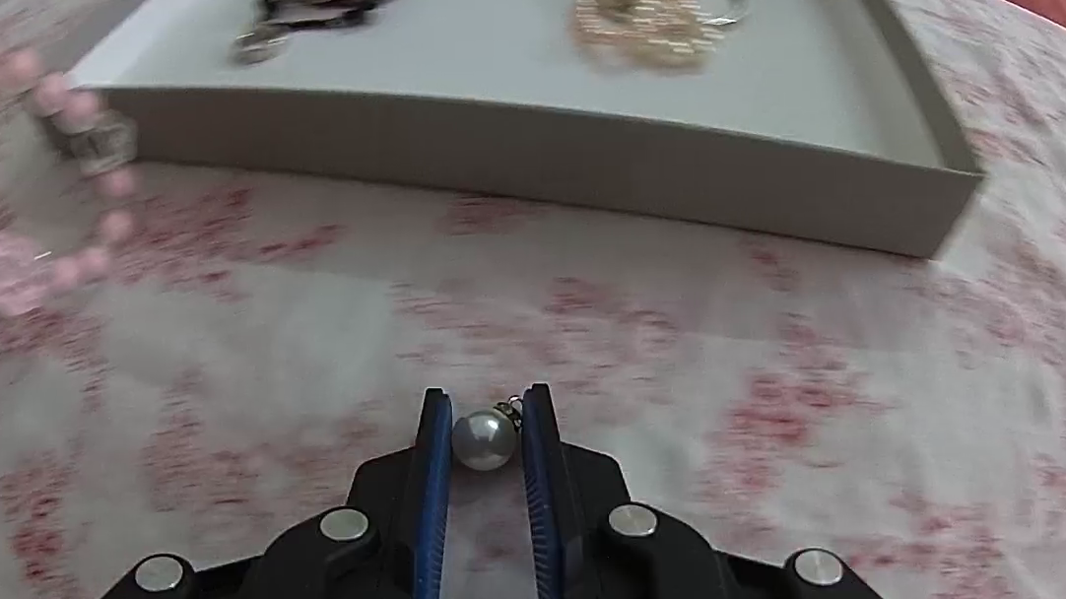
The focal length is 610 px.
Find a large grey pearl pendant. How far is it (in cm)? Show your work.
Pixel: (486, 438)
Edges: (478, 409), (497, 468)
Size in the image = sqrt((497 - 478)^2 + (468 - 409)^2) = 62 px
Actual size ≈ 1.3 cm
Depth = focal length * actual size / size in the image = 610 * 1.3 / 62 = 12.8 cm
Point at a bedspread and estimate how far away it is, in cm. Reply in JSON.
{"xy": [704, 354], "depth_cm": 13.8}
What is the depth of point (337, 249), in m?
0.163
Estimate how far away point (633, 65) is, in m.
0.211
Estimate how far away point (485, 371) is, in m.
0.138
